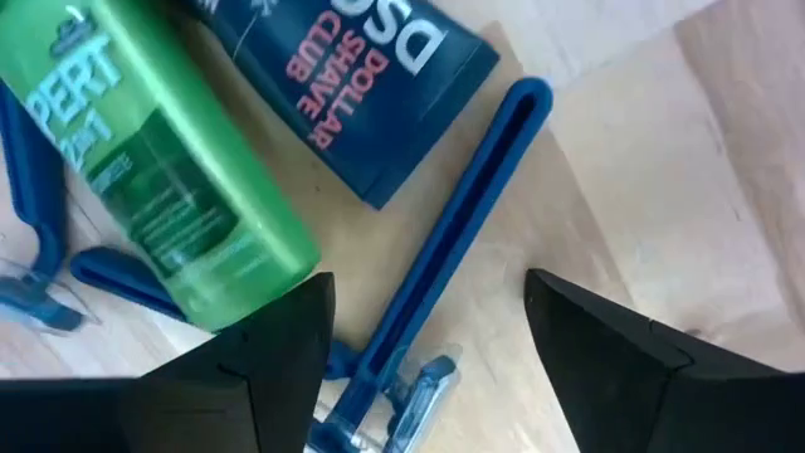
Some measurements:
**Suppose the green bottle located at <102, 76> gets carried past the dark blue shave-butter tube to its far side. Would it go right or left across the image?**
Right.

**Which would survive longer if the image were gradually cropped from the left: the green bottle located at <102, 76> or the dark blue shave-butter tube?**
The dark blue shave-butter tube.

